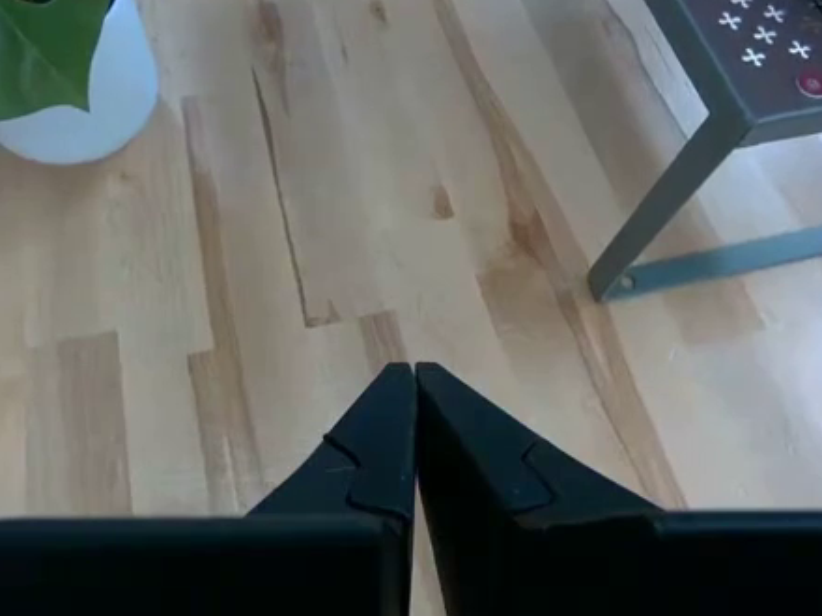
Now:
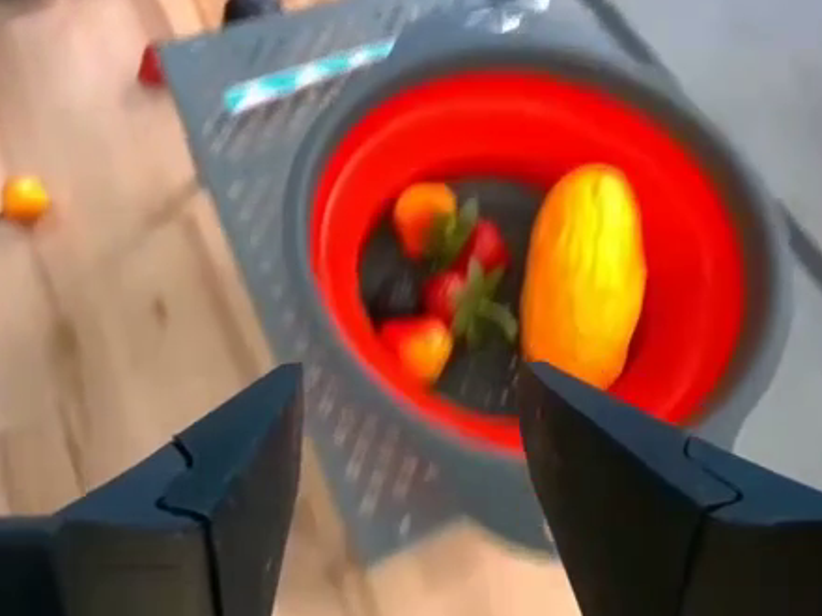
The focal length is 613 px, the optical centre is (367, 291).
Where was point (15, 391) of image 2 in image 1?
[210, 59]
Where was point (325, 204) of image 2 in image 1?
out of view
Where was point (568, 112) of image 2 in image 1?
out of view
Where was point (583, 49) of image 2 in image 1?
out of view
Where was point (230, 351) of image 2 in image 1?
[456, 60]
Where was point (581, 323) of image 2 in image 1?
out of view
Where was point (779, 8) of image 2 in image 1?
out of view
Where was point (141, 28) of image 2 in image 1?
out of view
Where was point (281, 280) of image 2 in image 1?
out of view
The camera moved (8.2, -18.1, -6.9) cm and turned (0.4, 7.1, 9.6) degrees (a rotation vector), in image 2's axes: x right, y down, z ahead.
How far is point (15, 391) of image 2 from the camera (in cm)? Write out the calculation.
In image 1: (210, 59)
Lens distortion: small
With the camera's turn undone = (210, 59) rotated by (-0.4, -7.1, -9.6) degrees = (88, 91)
Shift in y = 91 - 391 = -300 px
Pixels from centre = 91 - 291 = -200 px
Depth = (focal length × move down - pixels from centre × move ahead) / shift = (613 × (-18.1) - (-200) × (-6.9)) / (-300) = (-11095.3 - 1380) / (-300) = -12475.3 / (-300) = 41.6 cm
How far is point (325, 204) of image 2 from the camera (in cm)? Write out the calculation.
In image 1: out of view, so can't triangulate
Depth ≈ 26.2 cm
